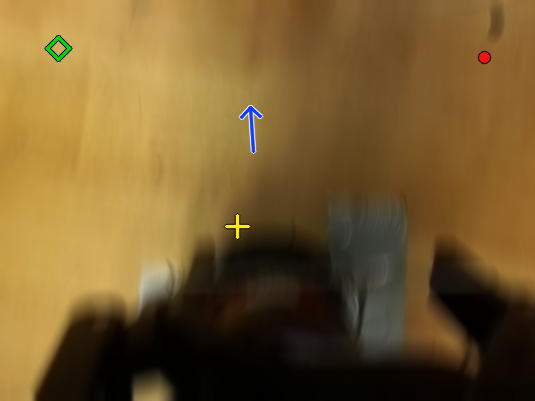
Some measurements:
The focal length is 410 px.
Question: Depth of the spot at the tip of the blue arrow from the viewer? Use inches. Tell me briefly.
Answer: 10.1 inches from the camera.

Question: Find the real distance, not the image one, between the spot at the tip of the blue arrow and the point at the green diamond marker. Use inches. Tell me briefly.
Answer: Around 5.0 inches.

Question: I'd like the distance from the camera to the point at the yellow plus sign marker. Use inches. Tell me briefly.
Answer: Depth: 10.1 inches.

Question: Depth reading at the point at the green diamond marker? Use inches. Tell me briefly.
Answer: 10.0 inches from the camera.

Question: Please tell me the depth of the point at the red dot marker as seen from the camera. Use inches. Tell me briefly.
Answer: Approximately 10.1 inches.

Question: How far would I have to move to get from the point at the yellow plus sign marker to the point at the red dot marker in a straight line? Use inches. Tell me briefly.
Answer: Around 7.2 inches, point to point.

